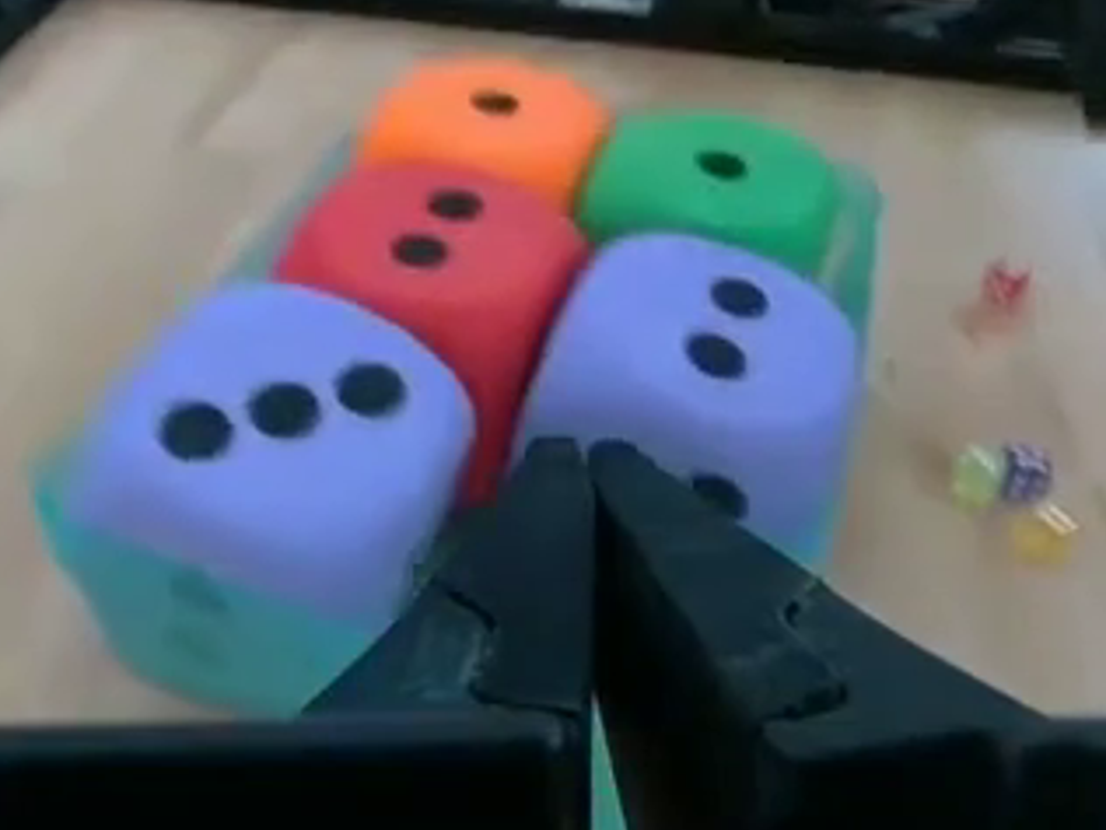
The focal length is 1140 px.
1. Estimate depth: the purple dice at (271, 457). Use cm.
Estimated at 26.4 centimeters.
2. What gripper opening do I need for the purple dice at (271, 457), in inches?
Best guess: 3.3 inches.
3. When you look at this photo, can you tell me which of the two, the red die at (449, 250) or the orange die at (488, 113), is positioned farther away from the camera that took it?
The orange die, I'd say.
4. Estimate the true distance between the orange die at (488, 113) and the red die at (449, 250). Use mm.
My estimate is 89 millimeters.
